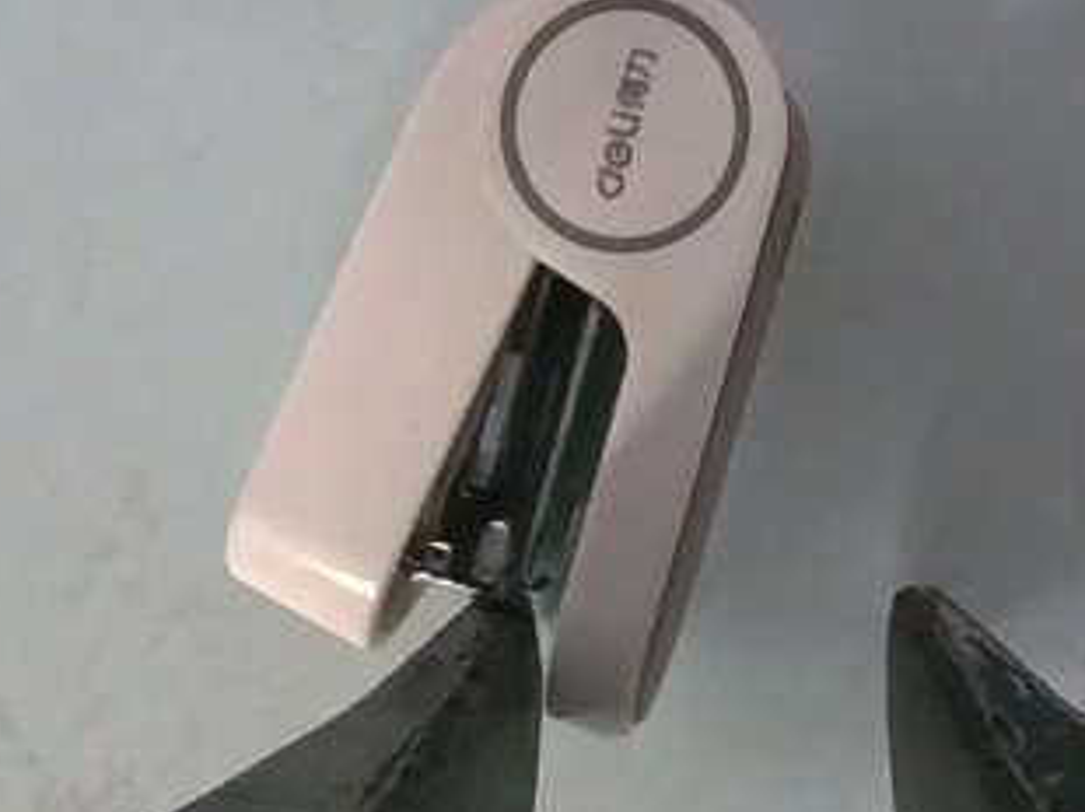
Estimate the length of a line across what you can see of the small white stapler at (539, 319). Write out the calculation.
Actual size ≈ 3.6 cm
Endpoints: (349, 250), (744, 393)
Size in the image = sqrt((744 - 349)^2 + (393 - 250)^2) = 420 px
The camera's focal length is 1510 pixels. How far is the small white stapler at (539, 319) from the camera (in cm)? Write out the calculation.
Depth = focal length * actual size / size in the image = 1510 * 3.6 / 420 = 12.9 cm
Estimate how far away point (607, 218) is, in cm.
12.4
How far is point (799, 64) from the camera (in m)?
0.15
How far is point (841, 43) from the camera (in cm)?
14.7
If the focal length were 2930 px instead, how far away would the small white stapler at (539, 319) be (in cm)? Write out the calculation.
Depth = focal length * actual size / size in the image = 2930 * 3.6 / 420 = 25.1 cm
